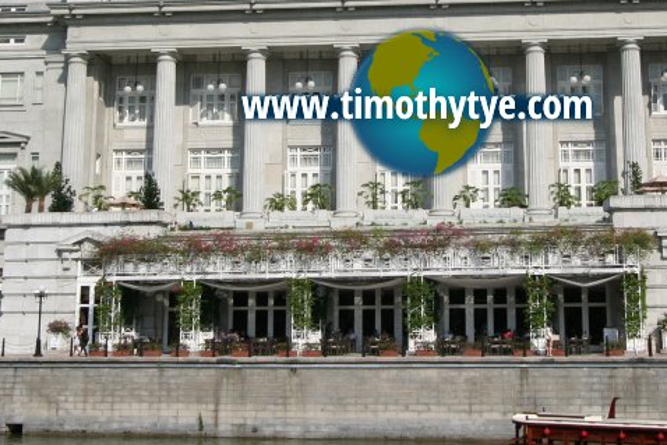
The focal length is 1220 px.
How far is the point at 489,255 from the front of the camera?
5440cm

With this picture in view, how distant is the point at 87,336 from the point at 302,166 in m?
18.3

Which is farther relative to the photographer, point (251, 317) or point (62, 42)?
point (62, 42)

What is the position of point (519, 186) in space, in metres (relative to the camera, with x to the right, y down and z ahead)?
(10.46, -2.03, 67.88)

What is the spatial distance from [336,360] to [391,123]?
22026 millimetres

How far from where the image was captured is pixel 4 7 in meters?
75.1

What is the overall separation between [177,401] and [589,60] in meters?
32.9

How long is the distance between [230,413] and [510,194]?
20714mm

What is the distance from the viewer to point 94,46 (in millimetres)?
71022

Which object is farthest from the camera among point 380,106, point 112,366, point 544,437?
point 380,106

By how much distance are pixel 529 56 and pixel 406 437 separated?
27034 millimetres

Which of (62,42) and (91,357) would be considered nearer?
(91,357)

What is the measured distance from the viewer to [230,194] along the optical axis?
67278 mm

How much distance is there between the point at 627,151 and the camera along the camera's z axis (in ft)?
218

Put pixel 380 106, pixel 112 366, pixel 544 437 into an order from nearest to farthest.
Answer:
1. pixel 544 437
2. pixel 112 366
3. pixel 380 106

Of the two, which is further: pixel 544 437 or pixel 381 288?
pixel 381 288

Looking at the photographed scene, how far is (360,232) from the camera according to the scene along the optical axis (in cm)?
5592

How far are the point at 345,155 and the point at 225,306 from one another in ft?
41.4

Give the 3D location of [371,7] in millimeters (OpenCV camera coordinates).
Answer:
(2171, -12227, 68518)

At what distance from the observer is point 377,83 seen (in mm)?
69043

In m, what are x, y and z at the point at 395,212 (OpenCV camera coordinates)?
(3.21, -0.52, 62.68)

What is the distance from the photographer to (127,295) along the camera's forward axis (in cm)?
5825

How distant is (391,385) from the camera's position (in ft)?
162
